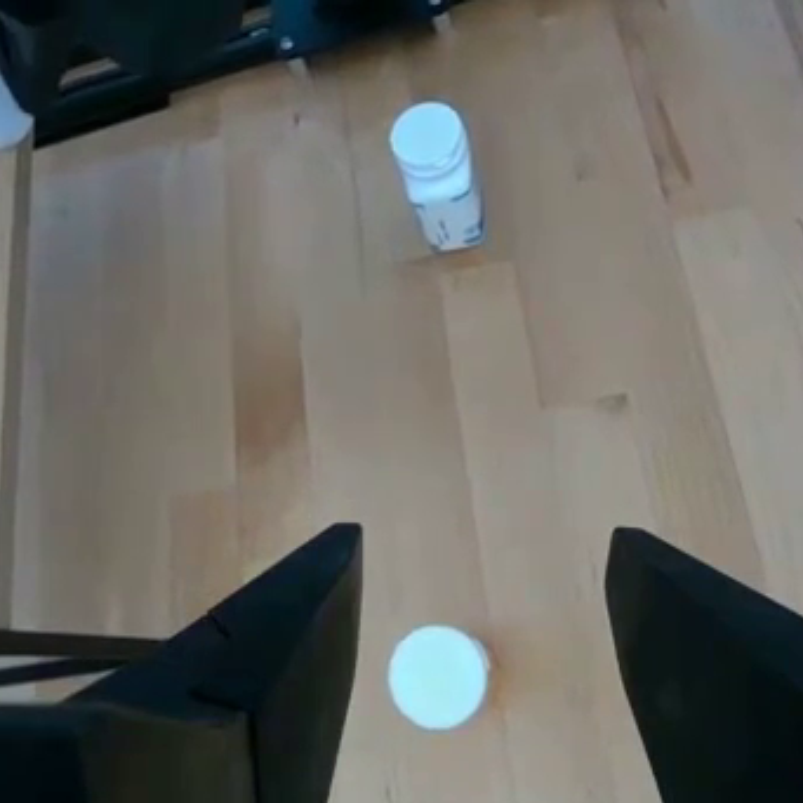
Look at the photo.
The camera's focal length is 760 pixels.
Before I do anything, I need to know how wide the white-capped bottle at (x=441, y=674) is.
4.7 cm
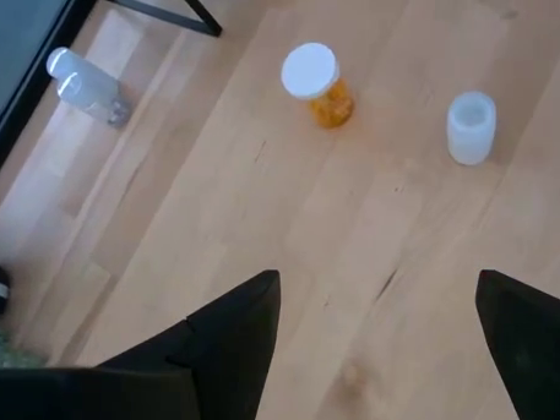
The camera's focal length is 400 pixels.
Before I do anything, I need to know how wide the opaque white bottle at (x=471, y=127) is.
3.2 cm
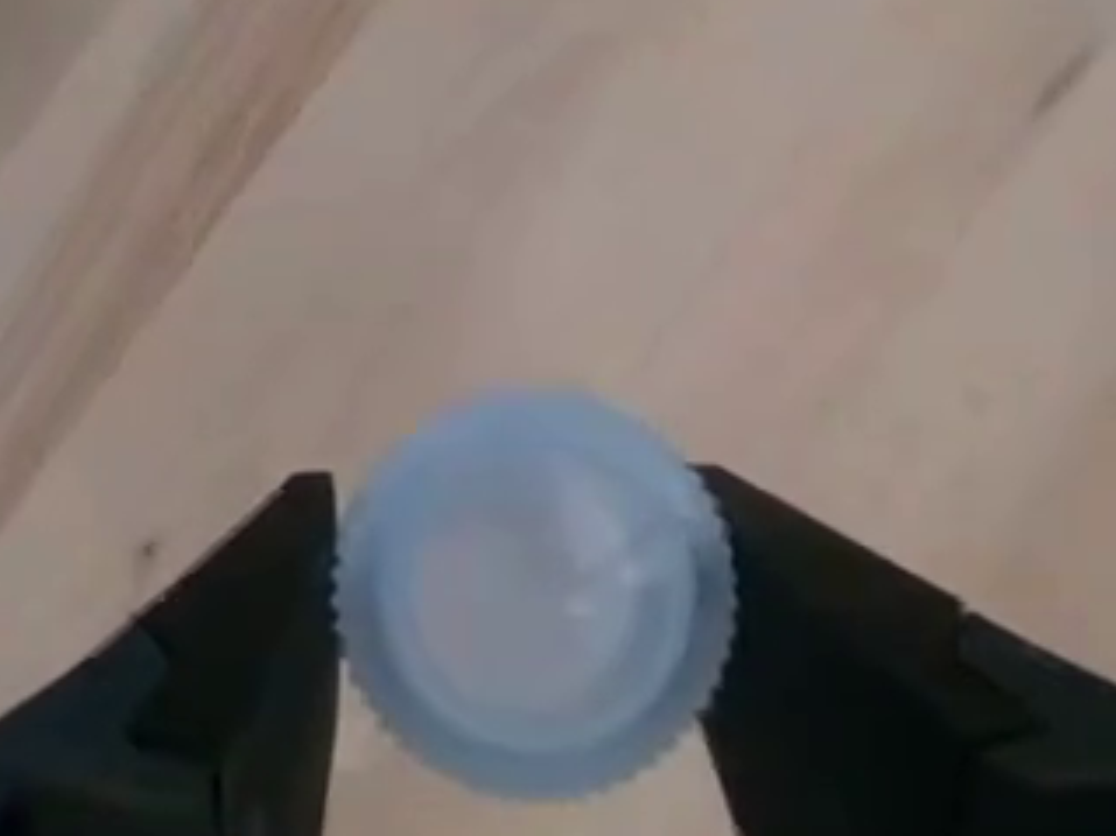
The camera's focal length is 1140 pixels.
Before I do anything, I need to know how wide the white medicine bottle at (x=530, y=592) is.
3.1 cm
